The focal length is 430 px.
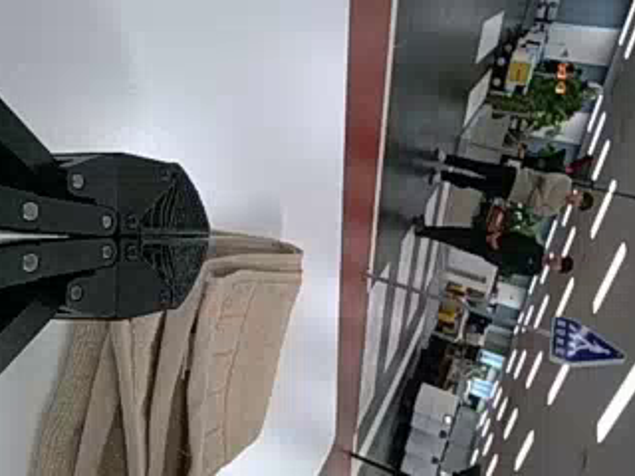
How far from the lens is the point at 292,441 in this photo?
64.8cm

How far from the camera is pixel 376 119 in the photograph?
310.2cm

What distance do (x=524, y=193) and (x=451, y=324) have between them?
186.58 inches

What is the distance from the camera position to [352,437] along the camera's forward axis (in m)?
5.15

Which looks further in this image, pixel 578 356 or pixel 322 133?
pixel 578 356

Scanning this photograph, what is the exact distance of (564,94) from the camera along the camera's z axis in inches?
315.36

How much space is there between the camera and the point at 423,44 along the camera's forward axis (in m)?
3.58

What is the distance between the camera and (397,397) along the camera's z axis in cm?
756.9

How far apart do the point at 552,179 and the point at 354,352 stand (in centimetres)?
292.2

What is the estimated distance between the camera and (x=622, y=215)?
6.57m

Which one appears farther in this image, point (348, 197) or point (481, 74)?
point (481, 74)

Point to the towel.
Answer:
(247, 348)

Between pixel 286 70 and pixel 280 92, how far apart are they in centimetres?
1.9

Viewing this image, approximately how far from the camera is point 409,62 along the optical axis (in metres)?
3.40

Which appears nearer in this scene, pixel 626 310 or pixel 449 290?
pixel 626 310

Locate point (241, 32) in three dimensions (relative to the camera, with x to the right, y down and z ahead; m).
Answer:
(-0.054, -0.147, 0.311)

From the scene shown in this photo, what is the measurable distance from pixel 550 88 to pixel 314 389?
30.499 feet

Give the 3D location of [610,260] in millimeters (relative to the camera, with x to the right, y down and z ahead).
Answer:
(4683, 366, 6480)
